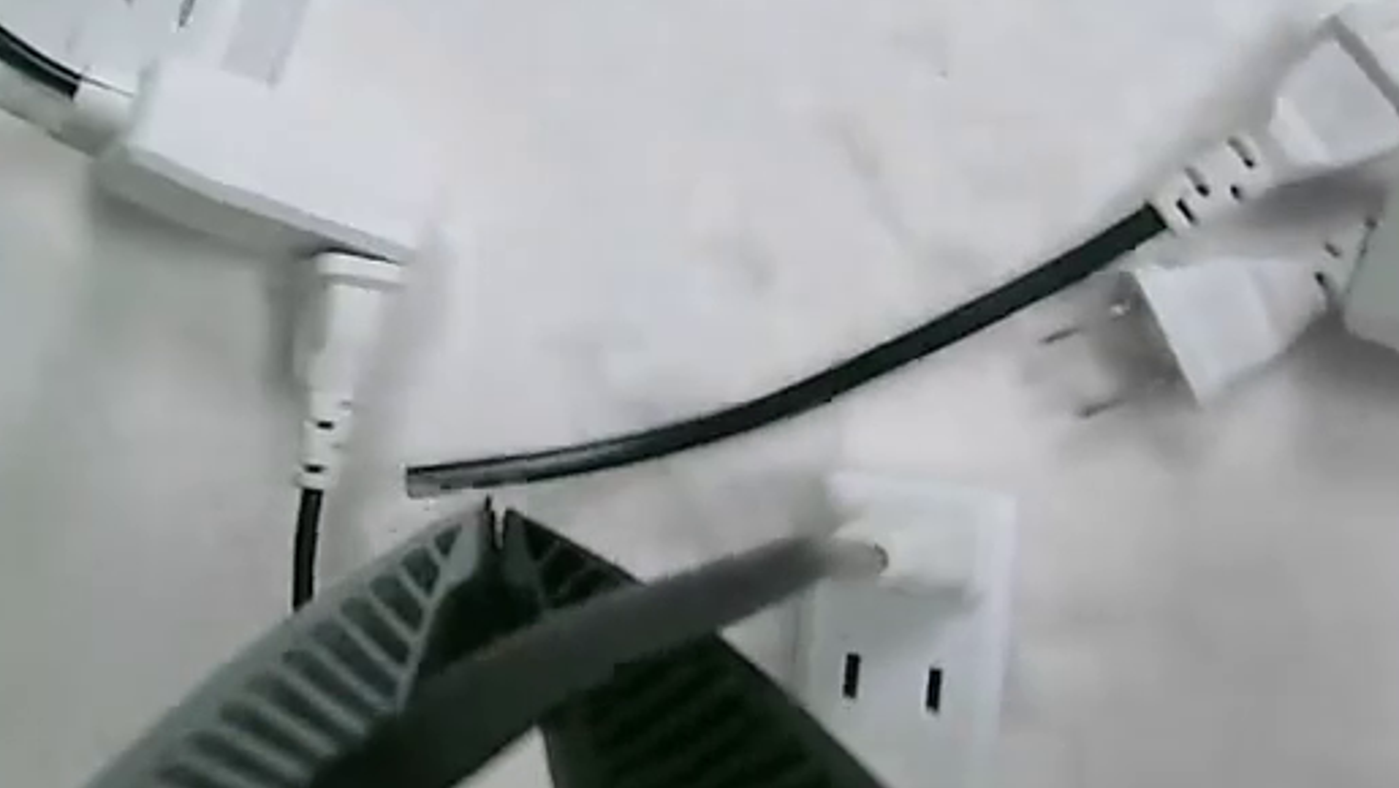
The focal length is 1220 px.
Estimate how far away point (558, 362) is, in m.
0.216
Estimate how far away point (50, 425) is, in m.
0.239
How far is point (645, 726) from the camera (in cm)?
10.1
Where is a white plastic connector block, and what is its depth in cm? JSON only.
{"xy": [900, 669], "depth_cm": 20.0}
